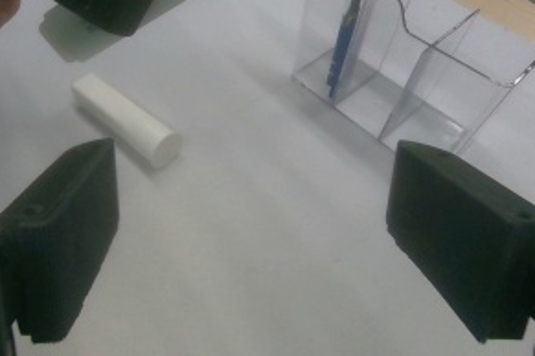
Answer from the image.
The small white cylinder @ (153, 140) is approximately 0.8 inches in width.
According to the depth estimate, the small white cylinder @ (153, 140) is 9.7 inches from the camera.
